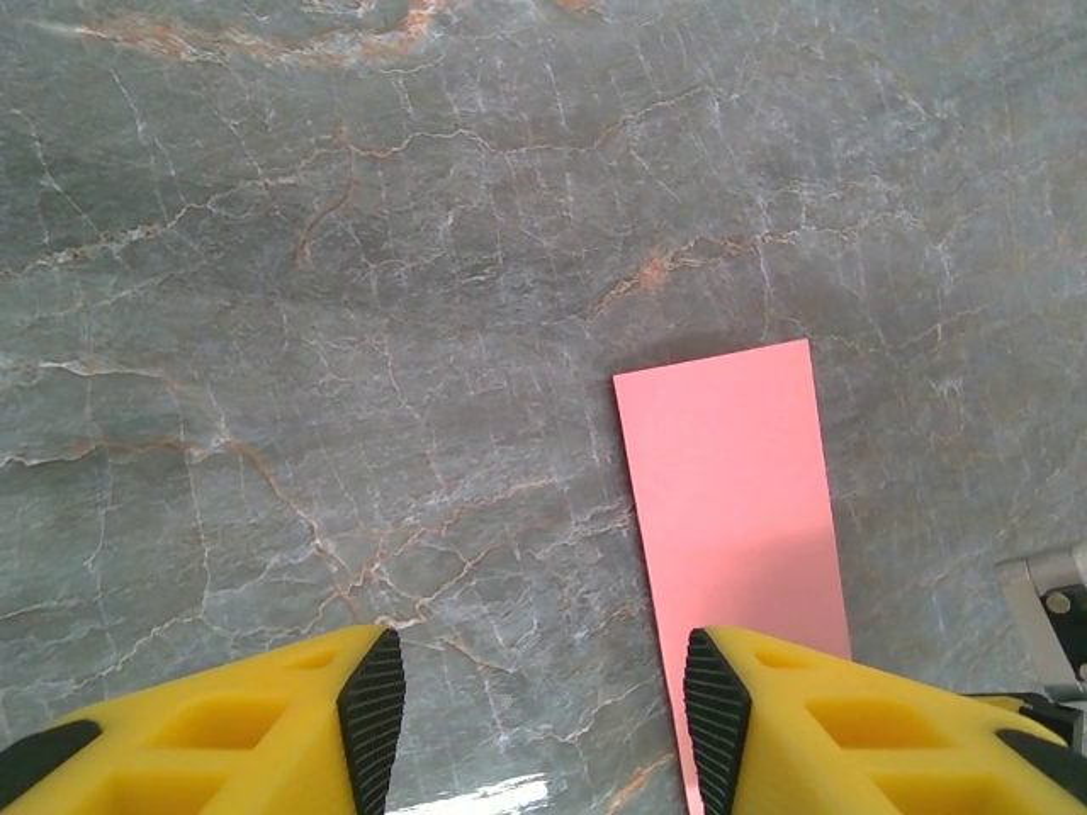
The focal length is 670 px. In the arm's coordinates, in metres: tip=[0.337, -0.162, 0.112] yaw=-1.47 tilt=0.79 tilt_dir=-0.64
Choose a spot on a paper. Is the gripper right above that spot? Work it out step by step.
Paper: pixel (731, 493)
Where the gripper would land: (334, 572)
Error right in the image ≈ 0.150 m
Error up in the image ≈ 0.017 m
Image right, in the arm's axes = (cos(yaw), sin(yaw)) = (cos(-1.47), sin(-1.47)) = (0.101, -0.995)
Image up, in the arm's axes = (-sin(yaw), cos(yaw)) = (0.995, 0.101)
Move = error right · image right + error up · image up = 0.150 · (0.101, -0.995) + 0.017 · (0.995, 0.101) = (0.032, -0.148) m
Target = tip + move = (0.337, -0.162) + (0.032, -0.148) = (0.369, -0.310) m
Distance to move = √(0.032² + (-0.148)²) = 0.151 m
Lined up (within 0.02 m)? 0.151 ≥ 0.02, so no
